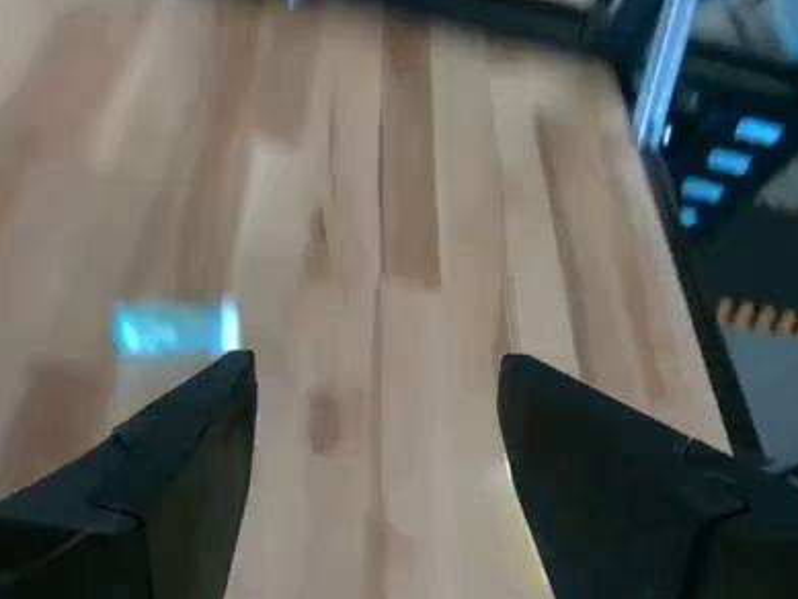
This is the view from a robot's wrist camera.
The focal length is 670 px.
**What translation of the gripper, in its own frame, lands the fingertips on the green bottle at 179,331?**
left 9.3 centimetres; down 9.9 centimetres; forward 23.2 centimetres

